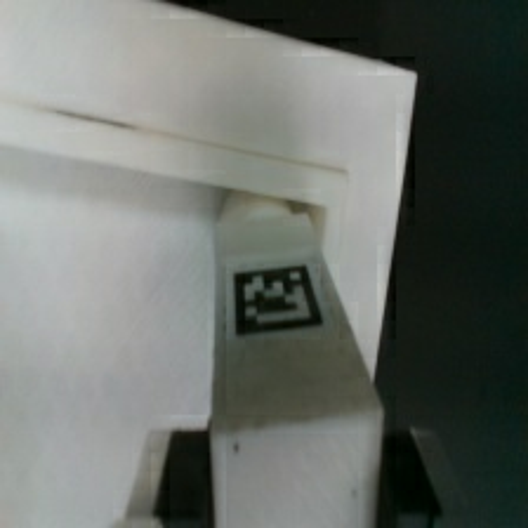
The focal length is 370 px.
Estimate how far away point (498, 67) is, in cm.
15.9
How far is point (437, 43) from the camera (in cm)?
15.3
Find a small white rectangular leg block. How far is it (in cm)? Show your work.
Location: (298, 418)
Opposite edges: (215, 372), (366, 372)
Apparent size = 366 - 215 = 151 px
True size ≈ 3.0 cm
Distance from the camera = focal length × true size / apparent size = 370 × 3.0 / 151 = 7.4 cm
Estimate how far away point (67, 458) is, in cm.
16.2
